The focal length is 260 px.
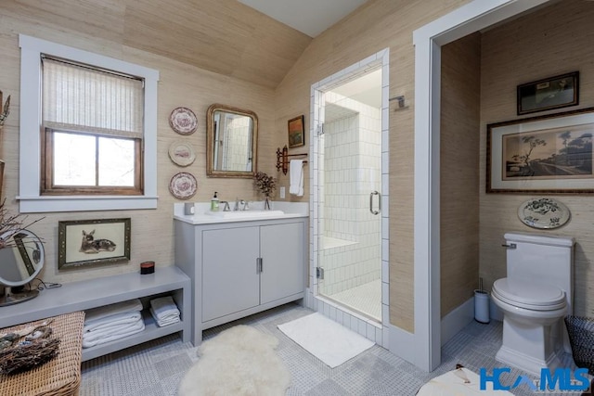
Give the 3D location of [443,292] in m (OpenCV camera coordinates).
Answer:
(1.17, 0.76, 2.08)

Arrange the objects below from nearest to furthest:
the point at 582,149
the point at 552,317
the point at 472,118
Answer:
the point at 552,317, the point at 582,149, the point at 472,118

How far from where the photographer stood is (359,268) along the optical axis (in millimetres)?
2869

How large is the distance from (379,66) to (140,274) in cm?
261

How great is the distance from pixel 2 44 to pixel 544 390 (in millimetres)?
4149

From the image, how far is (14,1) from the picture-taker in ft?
5.88

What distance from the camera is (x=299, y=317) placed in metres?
2.46

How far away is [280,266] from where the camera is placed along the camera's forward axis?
251cm

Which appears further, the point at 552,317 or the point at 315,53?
the point at 315,53

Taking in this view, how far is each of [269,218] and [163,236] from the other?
1.01 m

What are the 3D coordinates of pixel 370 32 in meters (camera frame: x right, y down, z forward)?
(0.59, -1.31, 2.06)

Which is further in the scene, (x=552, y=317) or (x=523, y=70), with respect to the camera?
(x=523, y=70)

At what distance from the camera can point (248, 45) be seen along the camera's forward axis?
101 inches

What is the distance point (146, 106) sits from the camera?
2318 millimetres

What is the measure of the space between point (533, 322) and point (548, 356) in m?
0.29

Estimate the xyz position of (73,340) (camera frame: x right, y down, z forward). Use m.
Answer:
(-1.11, 0.71, 1.29)

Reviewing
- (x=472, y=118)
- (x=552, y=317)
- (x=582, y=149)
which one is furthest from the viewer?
(x=472, y=118)

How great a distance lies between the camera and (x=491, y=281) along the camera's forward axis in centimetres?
246

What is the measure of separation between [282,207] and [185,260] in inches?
46.0

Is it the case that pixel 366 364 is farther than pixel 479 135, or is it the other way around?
pixel 479 135

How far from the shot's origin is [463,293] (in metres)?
2.32

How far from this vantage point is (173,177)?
247 centimetres

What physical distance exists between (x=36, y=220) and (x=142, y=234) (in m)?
0.70
